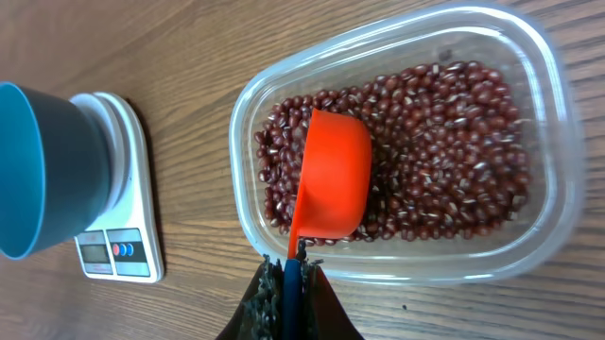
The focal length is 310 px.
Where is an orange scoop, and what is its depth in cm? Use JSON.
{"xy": [337, 161], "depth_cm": 13.3}
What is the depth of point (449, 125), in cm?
16.1
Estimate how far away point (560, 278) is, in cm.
16.5
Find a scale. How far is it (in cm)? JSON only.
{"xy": [118, 245], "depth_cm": 34.6}
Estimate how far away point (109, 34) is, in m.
0.381
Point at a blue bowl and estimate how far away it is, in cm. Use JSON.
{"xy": [53, 146], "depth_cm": 25.3}
